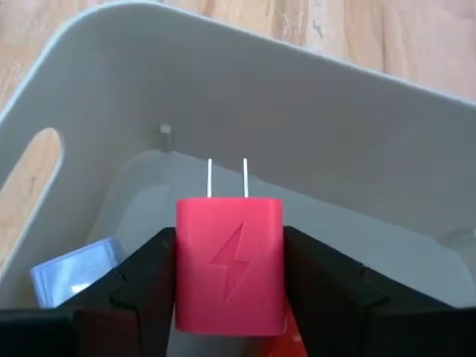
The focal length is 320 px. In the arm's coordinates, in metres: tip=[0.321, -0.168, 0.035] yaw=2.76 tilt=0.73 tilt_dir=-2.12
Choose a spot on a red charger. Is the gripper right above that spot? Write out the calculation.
Red charger: pixel (229, 263)
Where the gripper would land: (225, 238)
Error right in the image: about -0.002 m
Error up in the image: about -0.011 m
Image right, in the arm's axes = (cos(yaw), sin(yaw)) = (cos(2.76), sin(2.76)) = (-0.928, 0.372)
Image up, in the arm's axes = (-sin(yaw), cos(yaw)) = (-0.372, -0.928)
Move = error right * image right + error up * image up = -0.002 * (-0.928, 0.372) + (-0.011) * (-0.372, -0.928) = (0.006, 0.009) m
New position = tip + move = (0.321, -0.168) + (0.006, 0.009) = (0.327, -0.159) m
Distance to move = sqrt(0.006^2 + 0.009^2) = 0.011 m
Lined up (within 0.02 m)? 0.011 < 0.02, so yes
